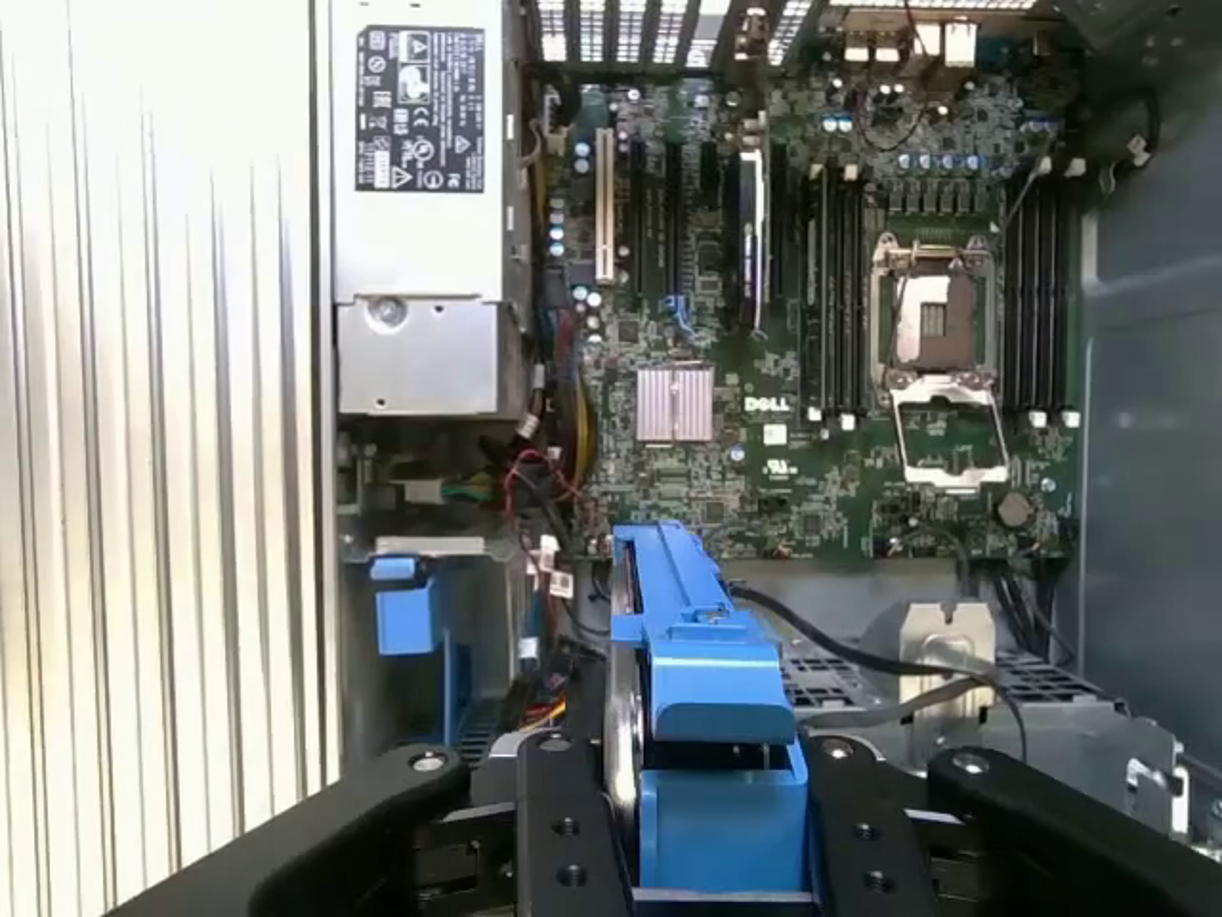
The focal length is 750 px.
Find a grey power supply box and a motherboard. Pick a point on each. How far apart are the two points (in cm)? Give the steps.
Grey power supply box: at (430, 191), depth ≈ 29.1 cm
Motherboard: at (812, 277), depth ≈ 44.1 cm
Gap across the image ≈ 18.9 cm
Depth gap = 44.1 − 29.1 = 15.0 cm
Straight-line distance = √(gap across the image² + depth gap²) = √(18.9² + 15.0²) = 24.1 cm
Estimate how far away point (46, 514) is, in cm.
45.8
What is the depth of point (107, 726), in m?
0.462
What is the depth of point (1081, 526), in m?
0.452
